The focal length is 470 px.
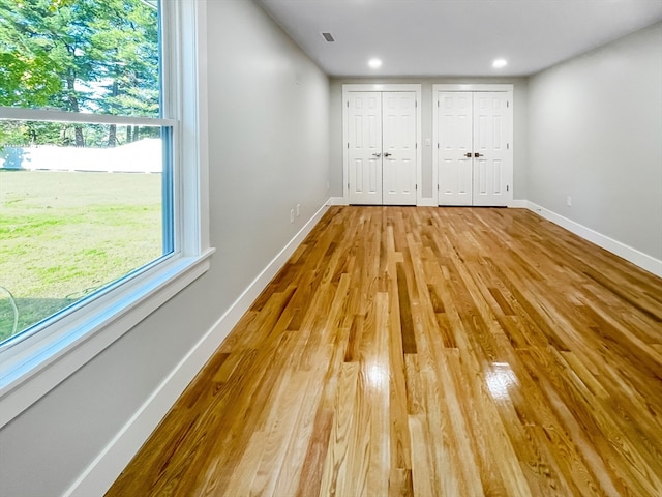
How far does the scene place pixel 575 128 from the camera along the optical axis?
605 cm

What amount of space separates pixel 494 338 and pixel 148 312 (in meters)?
1.95

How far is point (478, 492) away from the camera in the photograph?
59.9 inches

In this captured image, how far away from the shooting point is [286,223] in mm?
4758

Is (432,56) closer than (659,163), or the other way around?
(659,163)

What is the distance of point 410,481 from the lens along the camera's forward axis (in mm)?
1573

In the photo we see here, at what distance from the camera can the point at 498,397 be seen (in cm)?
212

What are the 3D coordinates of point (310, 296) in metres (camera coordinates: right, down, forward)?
(-0.15, 0.37, 3.60)

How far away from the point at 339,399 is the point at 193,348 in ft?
2.55

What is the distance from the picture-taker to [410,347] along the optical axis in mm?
2664

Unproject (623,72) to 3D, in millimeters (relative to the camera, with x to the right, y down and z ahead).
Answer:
(2985, -1791, 4816)

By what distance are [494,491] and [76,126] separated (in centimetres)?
181

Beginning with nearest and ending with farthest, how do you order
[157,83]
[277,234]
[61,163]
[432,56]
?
[61,163] → [157,83] → [277,234] → [432,56]

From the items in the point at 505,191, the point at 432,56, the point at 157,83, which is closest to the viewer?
the point at 157,83

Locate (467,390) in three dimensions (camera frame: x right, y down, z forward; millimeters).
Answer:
(629, 657, 2180)

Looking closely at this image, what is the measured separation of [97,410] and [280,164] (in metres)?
3.26

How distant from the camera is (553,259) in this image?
4.69m

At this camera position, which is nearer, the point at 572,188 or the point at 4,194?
the point at 4,194

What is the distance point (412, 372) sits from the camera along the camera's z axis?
93.1 inches

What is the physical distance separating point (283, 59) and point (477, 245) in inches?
113

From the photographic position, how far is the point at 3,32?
1186mm

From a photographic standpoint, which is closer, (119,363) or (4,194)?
(4,194)

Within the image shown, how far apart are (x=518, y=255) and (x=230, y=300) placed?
3213 millimetres
